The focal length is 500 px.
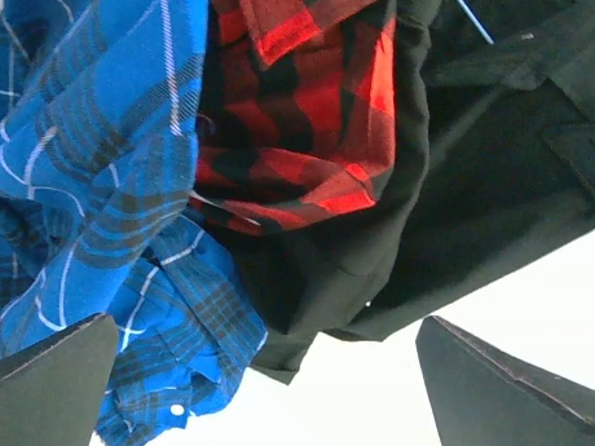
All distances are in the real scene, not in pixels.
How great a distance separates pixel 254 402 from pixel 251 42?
423 millimetres

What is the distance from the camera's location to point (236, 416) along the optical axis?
56.3 cm

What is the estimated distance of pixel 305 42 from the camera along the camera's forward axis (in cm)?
32.3

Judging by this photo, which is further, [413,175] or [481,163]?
[481,163]

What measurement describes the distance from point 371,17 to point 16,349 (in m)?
0.28

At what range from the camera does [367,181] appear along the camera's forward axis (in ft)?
0.96

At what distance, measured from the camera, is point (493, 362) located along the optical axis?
0.10m

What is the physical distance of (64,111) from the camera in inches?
8.34

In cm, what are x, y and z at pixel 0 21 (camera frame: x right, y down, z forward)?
(-28.4, -19.3, 47.5)

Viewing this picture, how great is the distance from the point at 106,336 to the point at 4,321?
22.6cm

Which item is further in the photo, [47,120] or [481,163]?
[481,163]

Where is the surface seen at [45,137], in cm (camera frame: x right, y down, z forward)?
(-11.4, -3.9, 22.5)

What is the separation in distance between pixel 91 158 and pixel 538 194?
33.6 centimetres

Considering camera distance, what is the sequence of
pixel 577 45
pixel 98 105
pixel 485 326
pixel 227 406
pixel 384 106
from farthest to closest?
pixel 485 326 > pixel 227 406 > pixel 577 45 > pixel 384 106 > pixel 98 105

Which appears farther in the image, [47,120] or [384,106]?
[384,106]

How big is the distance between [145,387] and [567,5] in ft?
1.50

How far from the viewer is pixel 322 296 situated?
1.183 ft

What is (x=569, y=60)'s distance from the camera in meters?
0.38

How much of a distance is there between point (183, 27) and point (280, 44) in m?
0.15

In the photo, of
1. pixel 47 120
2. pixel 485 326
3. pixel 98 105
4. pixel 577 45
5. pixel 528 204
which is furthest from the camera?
pixel 485 326

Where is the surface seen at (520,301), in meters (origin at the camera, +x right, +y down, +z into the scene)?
(0.383, 0.136, 0.870)

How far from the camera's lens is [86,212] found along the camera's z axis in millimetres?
267

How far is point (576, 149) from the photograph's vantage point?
388 millimetres
